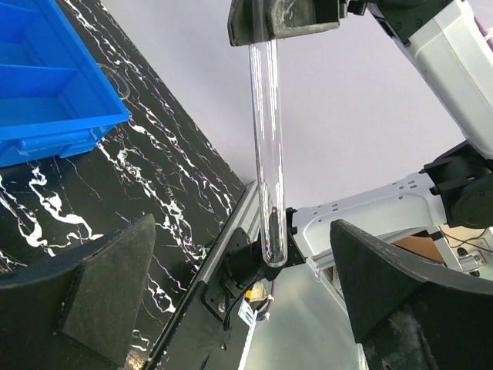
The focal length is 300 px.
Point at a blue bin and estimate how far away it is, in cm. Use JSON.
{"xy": [60, 104], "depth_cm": 40.0}
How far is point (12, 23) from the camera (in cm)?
36.0
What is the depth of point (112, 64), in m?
0.55
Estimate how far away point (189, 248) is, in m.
0.48
